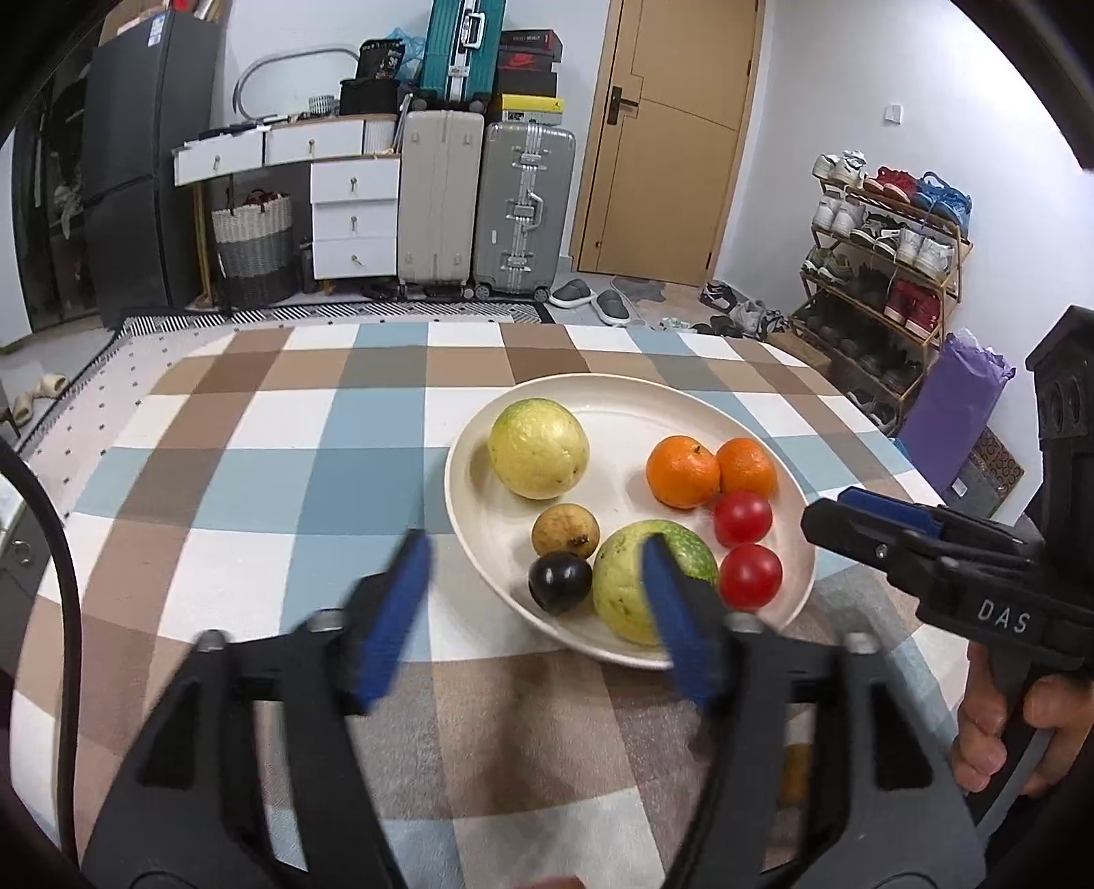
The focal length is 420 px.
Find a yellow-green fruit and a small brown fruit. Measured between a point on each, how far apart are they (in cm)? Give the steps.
Yellow-green fruit: pixel (537, 448), depth ~ 20.0 cm
Small brown fruit: pixel (566, 531), depth ~ 18.3 cm
Difference across the image ~ 3.8 cm
Depth difference = 20.0 - 18.3 = 1.7 cm
Straight-line distance = sqrt(difference across the image**2 + depth difference**2) = sqrt(3.8**2 + 1.7**2) = 4.2 cm
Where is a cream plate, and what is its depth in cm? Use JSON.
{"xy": [616, 411], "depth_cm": 28.3}
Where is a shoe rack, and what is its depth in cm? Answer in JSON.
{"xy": [882, 274], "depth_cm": 118.3}
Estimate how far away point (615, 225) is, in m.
2.533
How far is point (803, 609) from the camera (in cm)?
17.9
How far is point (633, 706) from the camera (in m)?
0.141
